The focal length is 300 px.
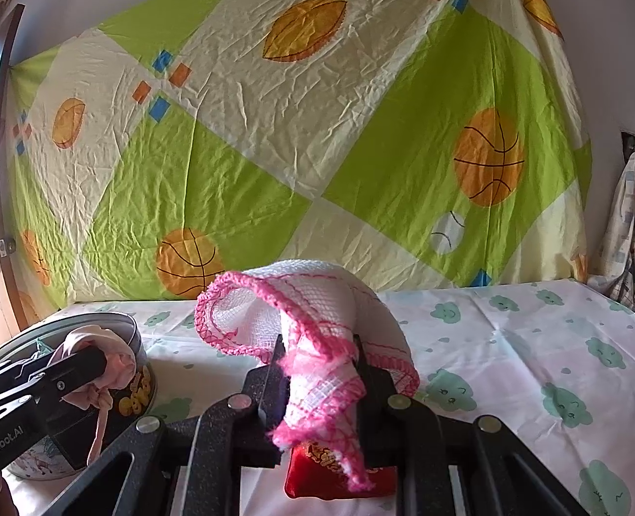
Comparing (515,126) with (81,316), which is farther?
(515,126)

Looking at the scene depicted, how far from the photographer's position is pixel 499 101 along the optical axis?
15.06 inches

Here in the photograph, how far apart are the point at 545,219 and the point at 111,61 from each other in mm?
898

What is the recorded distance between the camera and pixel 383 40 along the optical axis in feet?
1.245

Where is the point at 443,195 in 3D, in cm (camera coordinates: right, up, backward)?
(20.3, 10.1, -44.9)

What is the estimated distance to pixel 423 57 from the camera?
377 millimetres

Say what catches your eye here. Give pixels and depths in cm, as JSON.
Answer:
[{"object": "red pouch", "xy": [337, 478], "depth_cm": 14.0}]

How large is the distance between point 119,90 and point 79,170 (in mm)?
196

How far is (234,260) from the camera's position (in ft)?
1.686

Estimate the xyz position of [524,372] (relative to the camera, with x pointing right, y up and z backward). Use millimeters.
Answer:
(208, -113, -234)

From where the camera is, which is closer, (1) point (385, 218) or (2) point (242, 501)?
(2) point (242, 501)

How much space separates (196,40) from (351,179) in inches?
15.10

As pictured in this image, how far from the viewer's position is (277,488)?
161 mm

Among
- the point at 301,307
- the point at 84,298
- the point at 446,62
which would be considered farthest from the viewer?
the point at 84,298

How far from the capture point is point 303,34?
38.9 cm

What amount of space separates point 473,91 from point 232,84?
39.4 centimetres

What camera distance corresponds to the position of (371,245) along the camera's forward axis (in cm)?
49.4

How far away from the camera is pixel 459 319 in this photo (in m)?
0.373
